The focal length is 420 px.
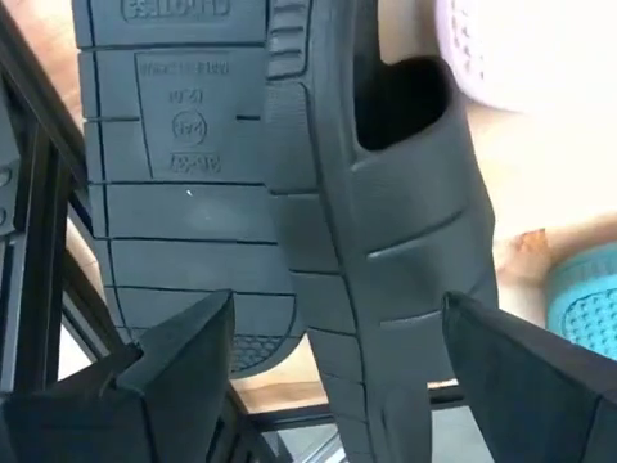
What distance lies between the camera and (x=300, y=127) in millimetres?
102

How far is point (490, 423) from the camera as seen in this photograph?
0.085m

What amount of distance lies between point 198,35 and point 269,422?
25.9 cm

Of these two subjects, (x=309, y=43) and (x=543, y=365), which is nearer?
(x=543, y=365)

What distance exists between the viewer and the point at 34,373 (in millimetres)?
169

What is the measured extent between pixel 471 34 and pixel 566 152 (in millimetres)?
82

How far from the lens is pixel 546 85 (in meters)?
0.146

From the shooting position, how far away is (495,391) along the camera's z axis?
8.3 centimetres

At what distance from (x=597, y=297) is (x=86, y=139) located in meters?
0.222

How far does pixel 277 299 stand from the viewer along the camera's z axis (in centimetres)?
16.8

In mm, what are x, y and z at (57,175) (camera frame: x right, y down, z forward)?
(-122, -27, 199)

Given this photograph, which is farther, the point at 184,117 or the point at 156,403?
the point at 184,117

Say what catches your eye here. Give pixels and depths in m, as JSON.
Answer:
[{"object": "charcoal slide", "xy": [382, 220], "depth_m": 0.111}]

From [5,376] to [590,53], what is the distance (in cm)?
24.5

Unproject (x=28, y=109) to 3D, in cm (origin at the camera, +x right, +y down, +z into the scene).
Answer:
(-13.0, -5.6, 19.0)

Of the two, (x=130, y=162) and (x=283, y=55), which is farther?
(x=130, y=162)

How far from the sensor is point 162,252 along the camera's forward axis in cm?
16.3

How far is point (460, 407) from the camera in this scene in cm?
27.1
